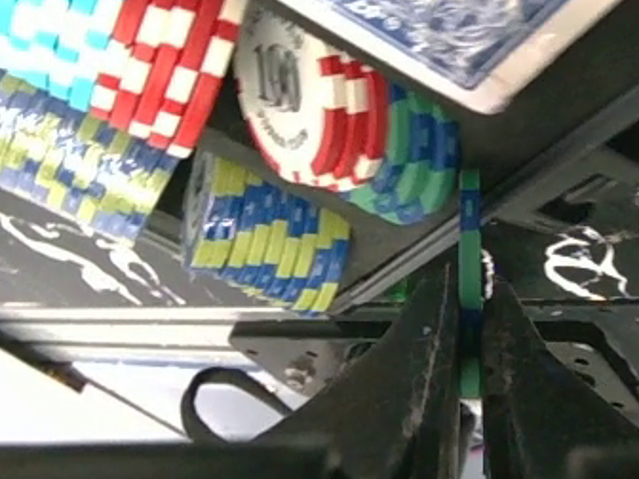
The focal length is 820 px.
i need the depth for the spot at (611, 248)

24.6cm

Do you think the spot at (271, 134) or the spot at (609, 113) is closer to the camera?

The spot at (609, 113)

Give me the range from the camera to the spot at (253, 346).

43.1cm

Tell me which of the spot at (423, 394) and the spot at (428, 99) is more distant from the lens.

The spot at (428, 99)

